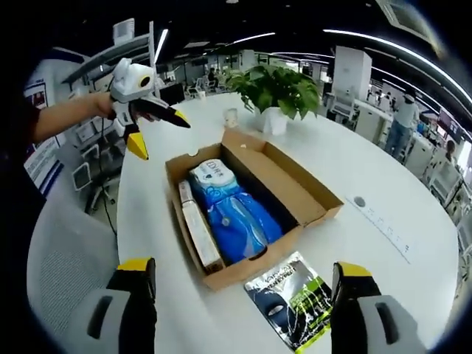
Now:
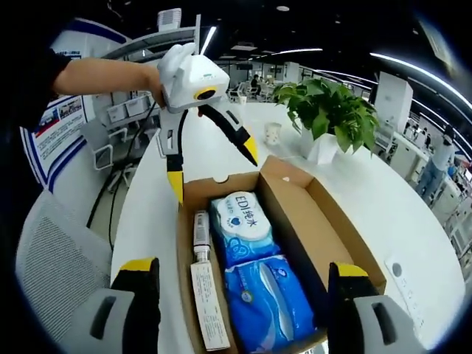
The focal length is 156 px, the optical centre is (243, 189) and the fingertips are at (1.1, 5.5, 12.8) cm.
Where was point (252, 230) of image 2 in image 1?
[221, 178]
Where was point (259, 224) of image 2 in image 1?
[226, 174]
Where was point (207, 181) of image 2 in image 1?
[183, 157]
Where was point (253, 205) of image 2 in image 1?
[220, 165]
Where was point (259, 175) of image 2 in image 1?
[221, 145]
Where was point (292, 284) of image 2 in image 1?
[257, 206]
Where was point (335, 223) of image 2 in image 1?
[292, 173]
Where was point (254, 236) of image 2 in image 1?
[223, 182]
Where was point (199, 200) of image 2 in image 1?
[180, 172]
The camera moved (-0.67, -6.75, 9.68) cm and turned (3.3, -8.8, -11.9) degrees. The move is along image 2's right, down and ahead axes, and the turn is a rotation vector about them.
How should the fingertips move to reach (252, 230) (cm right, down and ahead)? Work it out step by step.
Match in image 1: (221, 178)
Lens distortion: small
Without the rotation = (221, 178) rotated by (-3.3, 8.8, 11.9) degrees = (247, 185)
Parallax in y = 185 − 230 = -45 px
Pixels from centre = 185 − 189 = -4 px
Depth = (focal length × move down − pixels from centre × move ahead) ÷ parallax = (156 × (-6.75) − (-4) × 9.68) ÷ (-45) = (-1053 − (-38.72)) ÷ (-45) = -1014.28 ÷ (-45) = 22.5 cm
Right of the camera = (x − centre x) × depth ÷ focal length = (252 − 243) × 22.5 ÷ 156 = 1.3 cm
Down from the camera = (y − centre y) × depth ÷ focal length = (230 − 189) × 22.5 ÷ 156 = 5.9 cm
Offset = (right, down, depth) − fingertips = (1.3, 5.9, 22.5) − (1.1, 5.5, 12.8) = (0.2, 0.4, 9.7) cm
Between the fingers? no
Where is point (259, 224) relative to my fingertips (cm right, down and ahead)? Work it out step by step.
Match in image 1: (226, 174)
Lens distortion: small
Without the rotation = (226, 174) rotated by (-3.3, 8.8, 11.9) degrees = (252, 182)
Parallax in y = 182 − 224 = -42 px
Pixels from centre = 182 − 189 = -7 px
Depth = (focal length × move down − pixels from centre × move ahead) ÷ parallax = (156 × (-6.75) − (-7) × 9.68) ÷ (-42) = (-1053 − (-67.76)) ÷ (-42) = -985.24 ÷ (-42) = 23.5 cm
Right of the camera = (x − centre x) × depth ÷ focal length = (259 − 243) × 23.5 ÷ 156 = 2.4 cm
Down from the camera = (y − centre y) × depth ÷ focal length = (224 − 189) × 23.5 ÷ 156 = 5.3 cm
Offset = (right, down, depth) − fingertips = (2.4, 5.3, 23.5) − (1.1, 5.5, 12.8) = (1.3, -0.2, 10.7) cm
Between the fingers? no
